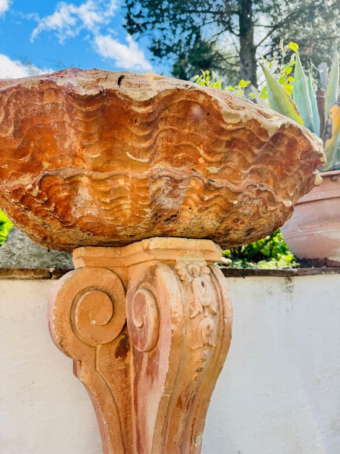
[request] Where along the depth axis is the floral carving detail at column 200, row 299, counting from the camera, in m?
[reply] That's 0.931 m.
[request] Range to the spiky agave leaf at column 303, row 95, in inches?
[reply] 67.2 in.
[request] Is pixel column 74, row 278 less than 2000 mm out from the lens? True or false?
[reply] true
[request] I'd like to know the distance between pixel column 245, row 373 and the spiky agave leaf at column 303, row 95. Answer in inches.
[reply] It's about 36.3 in.
